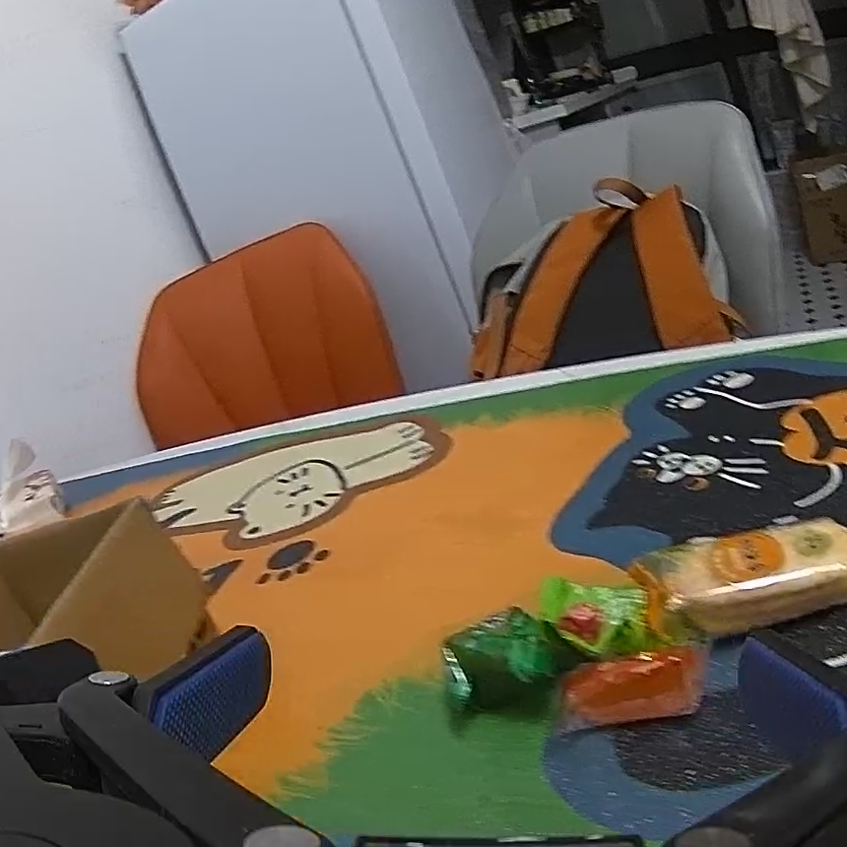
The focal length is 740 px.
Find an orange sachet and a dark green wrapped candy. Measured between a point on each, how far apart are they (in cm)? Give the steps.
Orange sachet: pixel (631, 690), depth ≈ 25.6 cm
Dark green wrapped candy: pixel (498, 661), depth ≈ 28.1 cm
Offset in the image plane ≈ 4.9 cm
Depth offset = 28.1 − 25.6 = 2.5 cm
Distance = √(offset in the image plane² + depth offset²) = √(4.9² + 2.5²) = 5.5 cm
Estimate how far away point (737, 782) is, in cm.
22.7
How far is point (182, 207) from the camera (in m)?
1.34
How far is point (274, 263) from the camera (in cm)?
123.4
